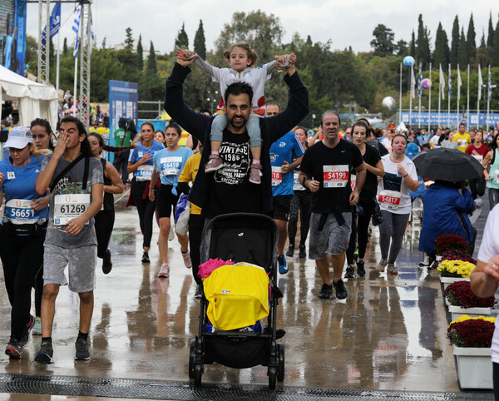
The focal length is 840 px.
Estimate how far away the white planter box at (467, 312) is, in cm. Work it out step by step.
Edge pixels: (448, 312), (492, 314)
True span ~ 36.8 cm
Apparent span = sqrt((492 - 448)**2 + (314 - 312)**2) = 44 px
Distance = focal length * true span / apparent span = 840 * 36.8 / 44 = 702.5 cm
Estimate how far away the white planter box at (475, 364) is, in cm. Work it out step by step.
Edge pixels: (472, 347), (472, 389)
True span ~ 29.6 cm
Apparent span = 389 - 347 = 42 px
Distance = focal length * true span / apparent span = 840 * 29.6 / 42 = 592.0 cm
